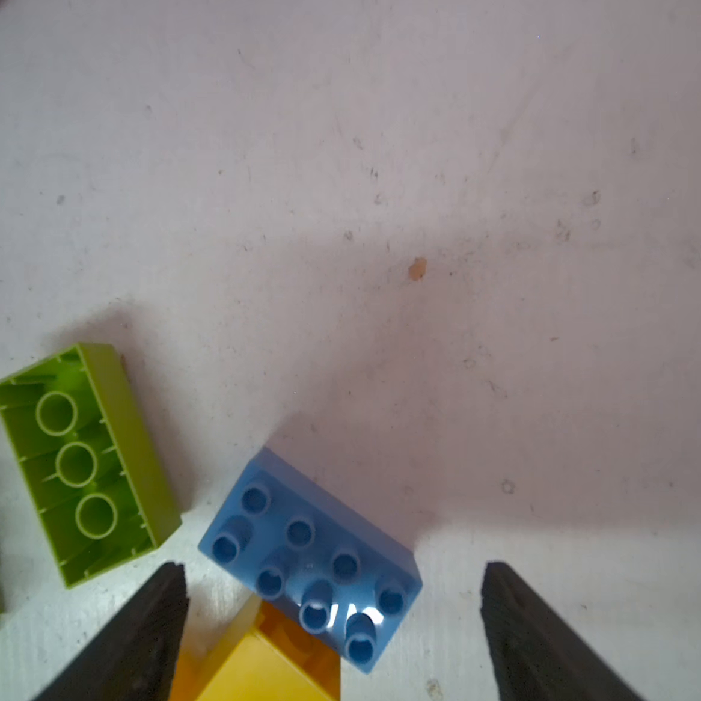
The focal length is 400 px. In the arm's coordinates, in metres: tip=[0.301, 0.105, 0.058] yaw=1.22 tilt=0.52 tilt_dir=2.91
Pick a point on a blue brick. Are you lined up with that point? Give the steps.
Blue brick: at (313, 562)
Going straight down, the gripper lands at: (329, 534)
Error right in the picture ≈ -0.005 m
Error up in the picture ≈ -0.008 m
Picture right, in the arm's axes = (cos(yaw), sin(yaw)) = (cos(1.22), sin(1.22)) = (0.344, 0.939)
Picture up, in the arm's axes = (-sin(yaw), cos(yaw)) = (-0.939, 0.344)
Move = error right × picture right + error up × picture up = -0.005 × (0.344, 0.939) + (-0.008) × (-0.939, 0.344) = (0.006, -0.007) m
New position = tip + move = (0.301, 0.105) + (0.006, -0.007) = (0.307, 0.098) m
Length of the move = √(0.006² + (-0.007)²) = 0.009 m
Lined up (within 0.02 m)? 0.009 < 0.02, so yes
